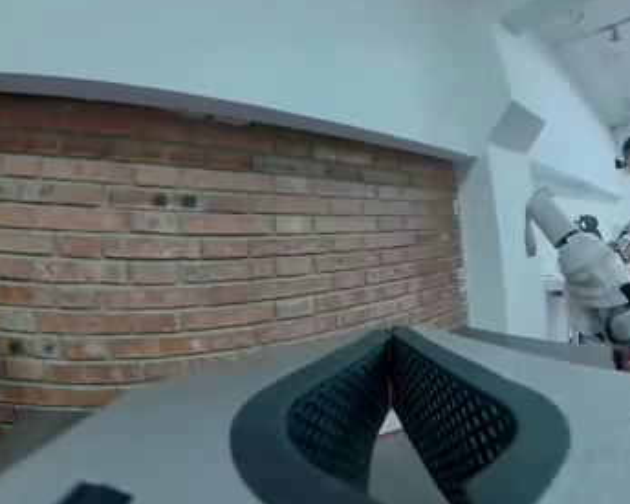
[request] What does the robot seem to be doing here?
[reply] Working over a grey surface
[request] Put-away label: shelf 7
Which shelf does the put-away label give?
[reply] Shelf 7
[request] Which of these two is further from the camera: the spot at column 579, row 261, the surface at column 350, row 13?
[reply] surface at column 350, row 13
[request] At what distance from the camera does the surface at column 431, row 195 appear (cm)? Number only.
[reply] 107.5
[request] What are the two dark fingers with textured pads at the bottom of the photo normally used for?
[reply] They are used to grasp and hold objects.
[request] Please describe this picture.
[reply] Two dark gripper fingers with textured pads reach over a grey surface, with a red brick wall set in a white wall behind and white machinery-like shapes on the right.
